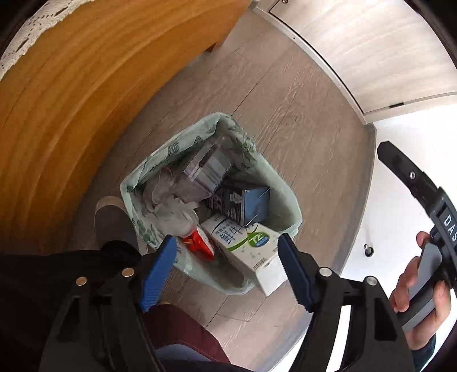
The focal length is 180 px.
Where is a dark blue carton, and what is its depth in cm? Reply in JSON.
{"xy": [246, 204], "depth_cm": 27.3}
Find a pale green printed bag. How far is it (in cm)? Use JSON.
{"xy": [251, 151], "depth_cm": 26.4}
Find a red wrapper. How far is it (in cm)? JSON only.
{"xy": [200, 243], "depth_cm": 30.6}
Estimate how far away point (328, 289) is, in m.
0.060
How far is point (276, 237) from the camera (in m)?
0.244
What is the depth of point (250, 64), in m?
0.496
